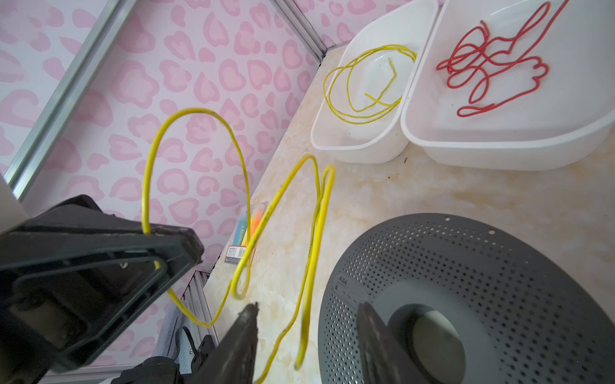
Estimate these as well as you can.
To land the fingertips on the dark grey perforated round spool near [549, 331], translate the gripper 0.143 m to the right, 0.036 m down and 0.015 m forward.
